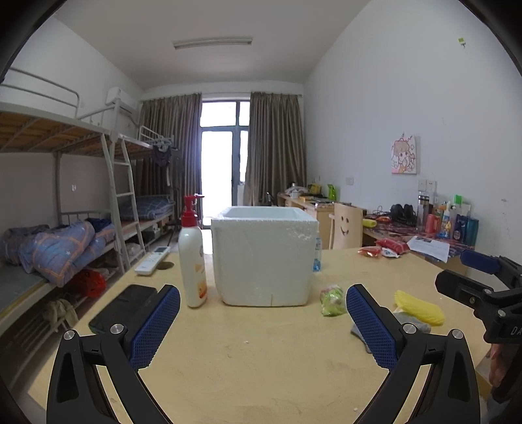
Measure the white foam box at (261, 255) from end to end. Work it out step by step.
Real span ≈ 16.7 cm
Edge pixels: (213, 255), (313, 257)
Span in pixels = √((313 - 213)² + (257 - 255)²) = 100 px
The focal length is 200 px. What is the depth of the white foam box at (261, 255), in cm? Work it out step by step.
Distance from the camera = focal length · real span / span in pixels = 200 · 16.7 / 100 = 33.4 cm
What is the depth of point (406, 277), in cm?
43.2
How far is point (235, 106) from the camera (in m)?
3.487
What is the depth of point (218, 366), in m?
0.209
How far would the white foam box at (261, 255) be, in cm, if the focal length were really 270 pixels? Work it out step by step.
Distance from the camera = focal length · real span / span in pixels = 270 · 16.7 / 100 = 45.1 cm
